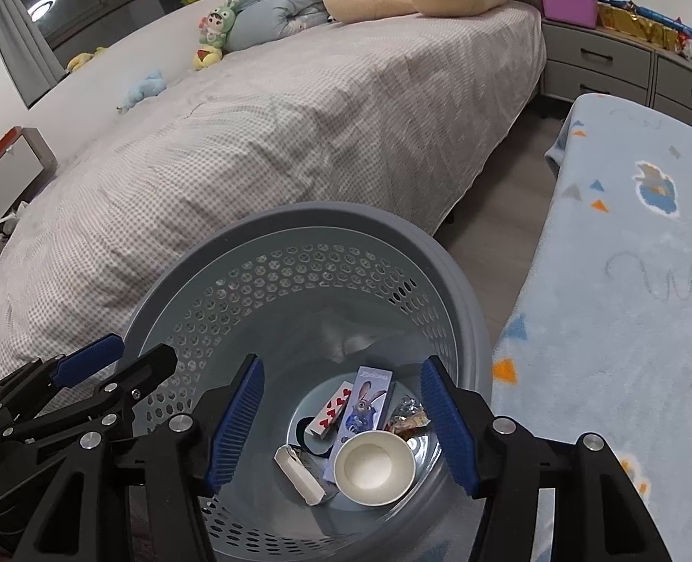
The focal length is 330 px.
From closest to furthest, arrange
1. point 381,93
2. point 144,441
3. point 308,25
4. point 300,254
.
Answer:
point 144,441, point 300,254, point 381,93, point 308,25

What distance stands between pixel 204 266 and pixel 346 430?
0.238 meters

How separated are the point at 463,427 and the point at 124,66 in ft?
6.121

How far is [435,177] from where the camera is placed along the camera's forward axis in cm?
59.2

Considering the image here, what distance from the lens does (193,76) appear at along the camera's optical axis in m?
1.028

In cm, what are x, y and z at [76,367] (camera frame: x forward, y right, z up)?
(14.6, -16.8, -5.4)

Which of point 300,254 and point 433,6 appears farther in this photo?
point 433,6

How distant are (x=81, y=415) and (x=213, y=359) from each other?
20.4cm

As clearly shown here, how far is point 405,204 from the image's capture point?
54.4 cm

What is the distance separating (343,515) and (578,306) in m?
0.319

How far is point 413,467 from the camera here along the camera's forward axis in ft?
0.849

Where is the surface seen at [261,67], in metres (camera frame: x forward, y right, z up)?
(0.538, -0.170, 0.430)

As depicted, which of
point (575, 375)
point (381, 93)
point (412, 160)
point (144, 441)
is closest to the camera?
point (144, 441)

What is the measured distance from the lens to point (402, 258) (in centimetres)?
21.3

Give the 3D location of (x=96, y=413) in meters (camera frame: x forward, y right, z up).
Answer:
(0.098, -0.105, -0.056)

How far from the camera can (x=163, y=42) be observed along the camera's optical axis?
1.135 metres

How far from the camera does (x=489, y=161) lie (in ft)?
3.115

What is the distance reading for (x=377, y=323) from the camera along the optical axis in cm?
31.1

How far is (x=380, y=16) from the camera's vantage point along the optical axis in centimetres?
74.5

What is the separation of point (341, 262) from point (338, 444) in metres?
0.214

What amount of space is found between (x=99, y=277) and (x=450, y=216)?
31.15 inches

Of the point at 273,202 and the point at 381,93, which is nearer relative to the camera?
the point at 273,202

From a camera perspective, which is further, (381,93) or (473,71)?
(473,71)
